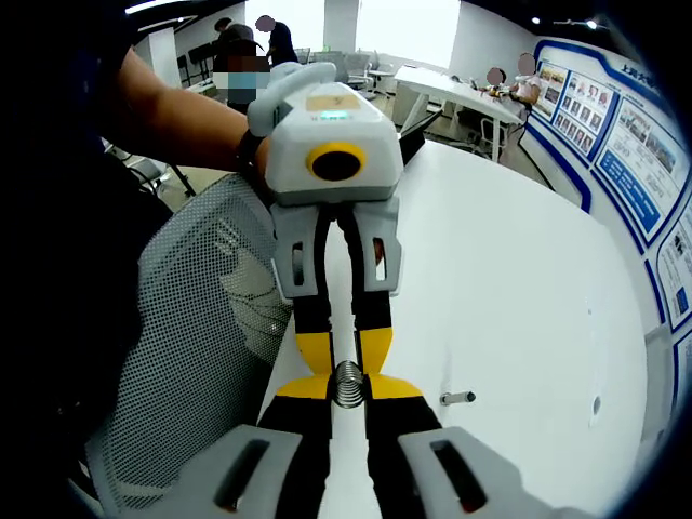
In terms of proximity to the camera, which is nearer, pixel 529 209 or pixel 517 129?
pixel 529 209

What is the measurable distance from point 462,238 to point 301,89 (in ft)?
1.144

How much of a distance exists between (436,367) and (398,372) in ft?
0.159

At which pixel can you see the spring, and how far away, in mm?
[348, 385], 109 mm

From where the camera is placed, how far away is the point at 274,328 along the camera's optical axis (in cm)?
27.9

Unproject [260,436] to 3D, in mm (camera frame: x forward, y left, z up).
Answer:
(48, 26, -48)

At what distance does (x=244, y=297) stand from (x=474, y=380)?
0.971 feet

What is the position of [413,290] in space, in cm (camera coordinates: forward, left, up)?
(29.8, -8.5, -3.2)

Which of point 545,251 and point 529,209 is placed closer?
point 545,251

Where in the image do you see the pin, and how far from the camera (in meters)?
[456, 398], 0.187 meters

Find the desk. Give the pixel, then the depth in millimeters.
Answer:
(519, 324), 271 millimeters

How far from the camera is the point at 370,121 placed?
0.276 ft

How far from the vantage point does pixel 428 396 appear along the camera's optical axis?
22.1cm

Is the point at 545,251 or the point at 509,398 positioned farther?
the point at 545,251

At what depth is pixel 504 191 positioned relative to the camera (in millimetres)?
465

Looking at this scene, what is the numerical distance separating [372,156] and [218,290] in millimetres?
201

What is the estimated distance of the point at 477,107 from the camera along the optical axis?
133.3 cm

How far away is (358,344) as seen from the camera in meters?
0.133

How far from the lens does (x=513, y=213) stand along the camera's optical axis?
1.367ft

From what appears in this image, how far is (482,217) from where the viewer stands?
0.395 m
